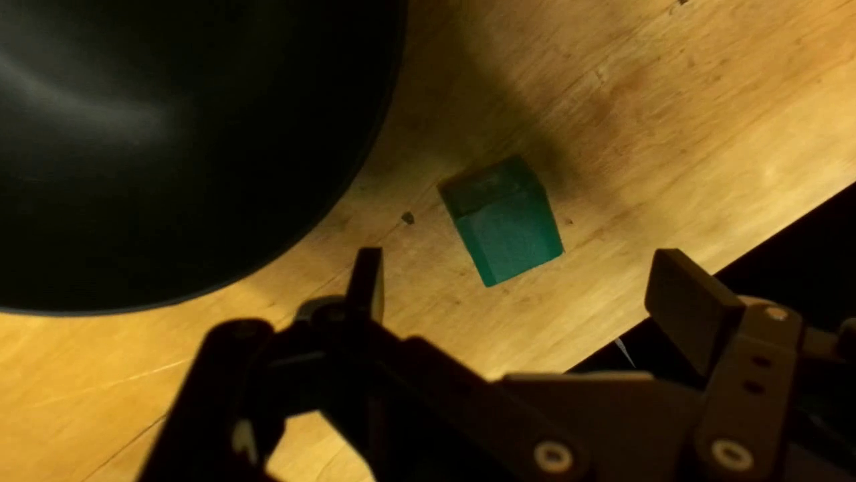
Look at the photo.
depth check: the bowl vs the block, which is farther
block

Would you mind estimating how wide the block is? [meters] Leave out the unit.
0.039

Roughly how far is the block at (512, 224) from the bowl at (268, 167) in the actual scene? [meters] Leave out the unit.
0.097

